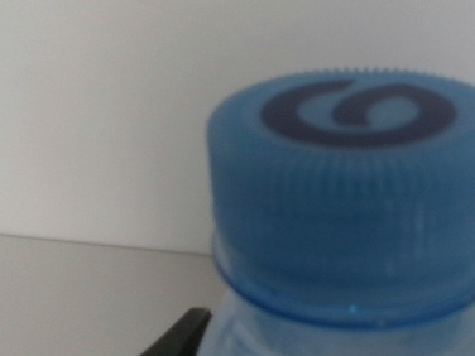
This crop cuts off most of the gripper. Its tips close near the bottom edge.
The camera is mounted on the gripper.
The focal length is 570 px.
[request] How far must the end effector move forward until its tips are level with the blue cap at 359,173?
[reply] About 0.225 m
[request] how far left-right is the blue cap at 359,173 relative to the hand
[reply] 0.017 m to the right
